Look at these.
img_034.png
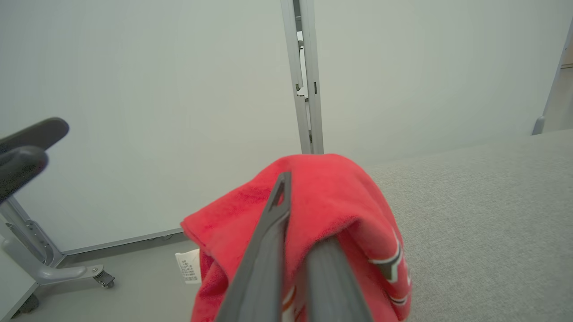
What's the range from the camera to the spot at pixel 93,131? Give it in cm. 61.7
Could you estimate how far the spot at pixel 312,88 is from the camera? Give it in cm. 66.9
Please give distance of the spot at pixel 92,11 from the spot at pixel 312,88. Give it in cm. 59.5
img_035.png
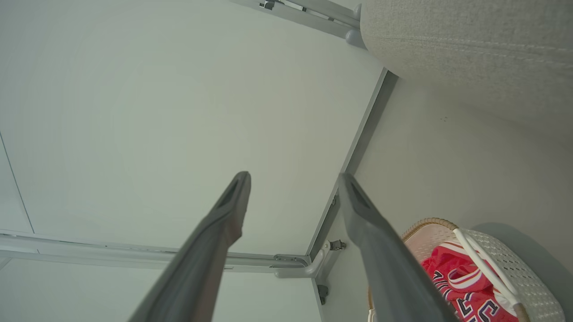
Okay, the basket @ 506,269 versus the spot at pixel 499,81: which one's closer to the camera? spot at pixel 499,81
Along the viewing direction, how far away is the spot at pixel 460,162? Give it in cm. 49.4
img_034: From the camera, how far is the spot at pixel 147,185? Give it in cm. 71.2
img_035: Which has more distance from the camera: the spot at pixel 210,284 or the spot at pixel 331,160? spot at pixel 331,160
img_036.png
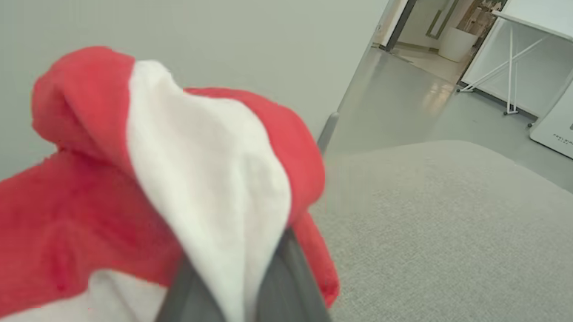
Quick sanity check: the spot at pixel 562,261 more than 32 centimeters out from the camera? yes
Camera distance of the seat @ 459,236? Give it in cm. 43.9
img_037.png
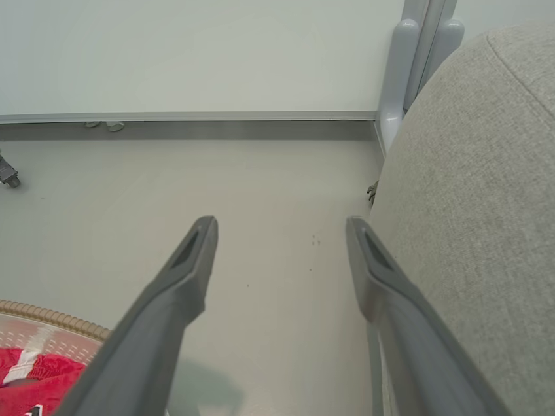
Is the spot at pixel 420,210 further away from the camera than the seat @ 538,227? yes
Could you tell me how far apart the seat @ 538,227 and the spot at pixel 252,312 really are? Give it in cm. 35.2
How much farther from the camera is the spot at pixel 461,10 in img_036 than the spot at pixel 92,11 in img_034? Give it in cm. 414.8
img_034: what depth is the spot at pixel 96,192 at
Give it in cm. 69.3
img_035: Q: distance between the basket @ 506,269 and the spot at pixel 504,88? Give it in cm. 25.5
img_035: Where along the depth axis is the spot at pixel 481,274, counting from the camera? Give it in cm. 32.2
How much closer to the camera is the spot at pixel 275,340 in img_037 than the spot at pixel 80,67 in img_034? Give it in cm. 14.9
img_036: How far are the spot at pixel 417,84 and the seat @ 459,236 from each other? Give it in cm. 305.6
